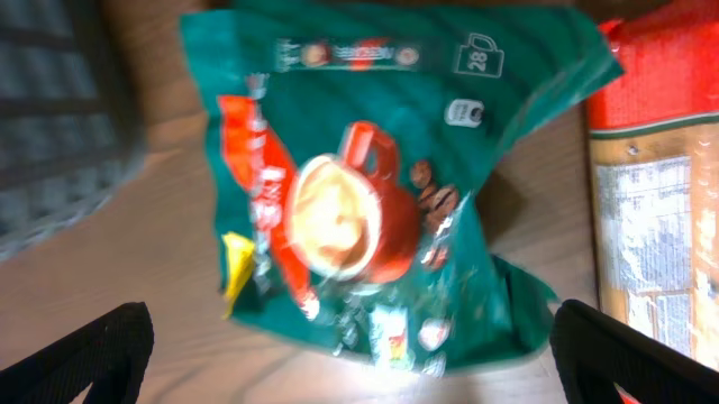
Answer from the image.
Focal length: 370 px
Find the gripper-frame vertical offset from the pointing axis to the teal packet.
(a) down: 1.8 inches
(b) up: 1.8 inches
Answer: b
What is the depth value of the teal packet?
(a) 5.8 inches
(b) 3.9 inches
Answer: a
